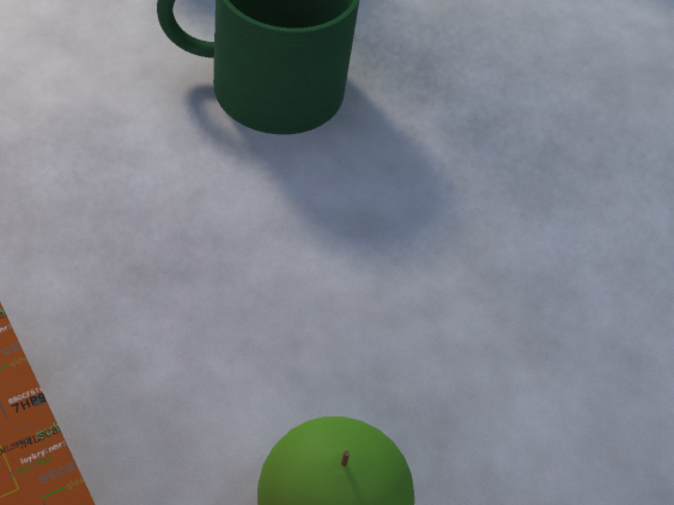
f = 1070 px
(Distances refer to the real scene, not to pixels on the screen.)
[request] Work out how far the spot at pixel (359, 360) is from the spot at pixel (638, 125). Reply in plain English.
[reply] They're about 260 mm apart.
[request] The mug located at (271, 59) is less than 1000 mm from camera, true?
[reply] Yes
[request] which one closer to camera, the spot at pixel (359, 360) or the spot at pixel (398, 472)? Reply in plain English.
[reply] The spot at pixel (398, 472) is the nearer one.
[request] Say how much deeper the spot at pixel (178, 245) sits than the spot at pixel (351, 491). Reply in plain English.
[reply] Something like 143 mm.
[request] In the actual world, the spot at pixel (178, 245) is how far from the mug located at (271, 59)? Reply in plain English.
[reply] Around 117 mm, point to point.
